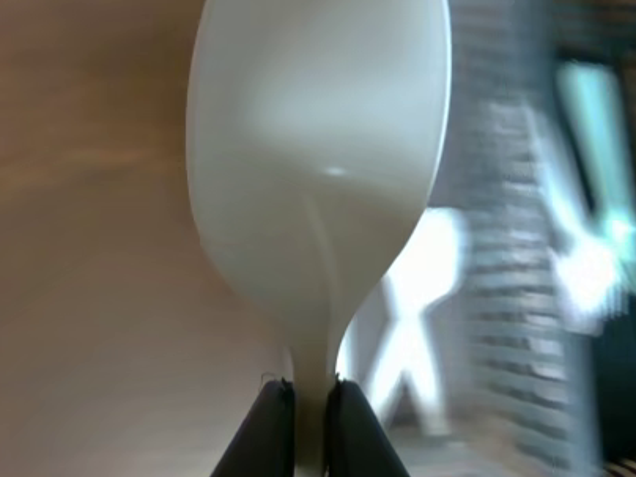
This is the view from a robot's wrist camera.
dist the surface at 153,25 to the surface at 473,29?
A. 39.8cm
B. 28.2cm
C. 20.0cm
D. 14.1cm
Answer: C
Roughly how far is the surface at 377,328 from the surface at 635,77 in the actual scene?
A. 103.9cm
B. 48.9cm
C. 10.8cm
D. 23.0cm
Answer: D
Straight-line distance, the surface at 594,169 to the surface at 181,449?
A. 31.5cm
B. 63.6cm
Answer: A
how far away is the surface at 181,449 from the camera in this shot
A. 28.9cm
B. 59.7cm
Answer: A
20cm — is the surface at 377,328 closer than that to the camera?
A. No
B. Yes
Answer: A
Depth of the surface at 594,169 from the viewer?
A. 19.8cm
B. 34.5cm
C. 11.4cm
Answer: B
